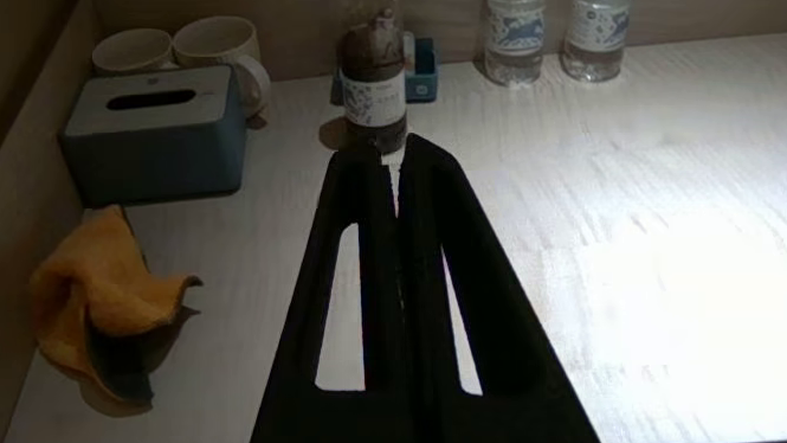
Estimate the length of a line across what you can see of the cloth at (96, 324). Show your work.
Real span ≈ 11.2 cm
Edge pixels: (70, 370), (140, 250)
Span in the image = √((140 - 70)² + (370 - 250)²) = 139 px
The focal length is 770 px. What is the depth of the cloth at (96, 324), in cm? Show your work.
Distance from the camera = focal length · real span / span in the image = 770 · 11.2 / 139 = 62.0 cm
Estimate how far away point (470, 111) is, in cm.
85.1
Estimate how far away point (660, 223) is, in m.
0.690
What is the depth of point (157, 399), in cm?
60.0
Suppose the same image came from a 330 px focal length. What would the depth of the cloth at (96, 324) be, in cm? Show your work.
Distance from the camera = focal length · real span / span in the image = 330 · 11.2 / 139 = 26.6 cm
